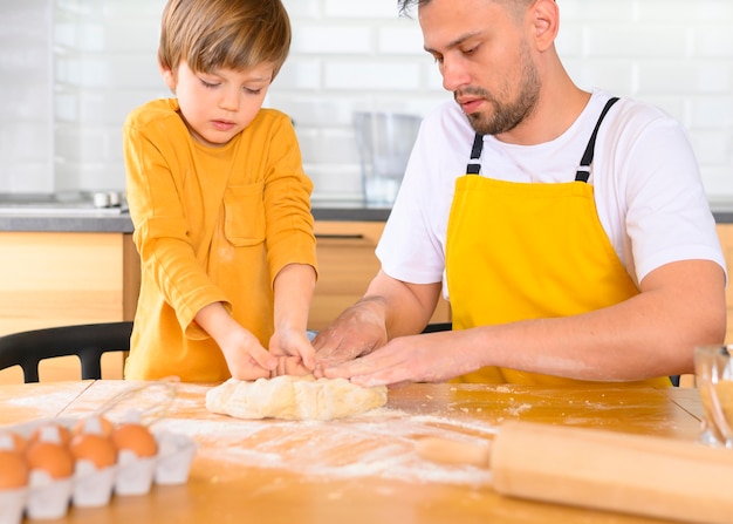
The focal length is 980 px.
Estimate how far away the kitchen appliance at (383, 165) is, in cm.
334.2
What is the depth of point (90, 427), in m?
0.911
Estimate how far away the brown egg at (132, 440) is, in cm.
91.2
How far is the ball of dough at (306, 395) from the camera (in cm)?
127.0
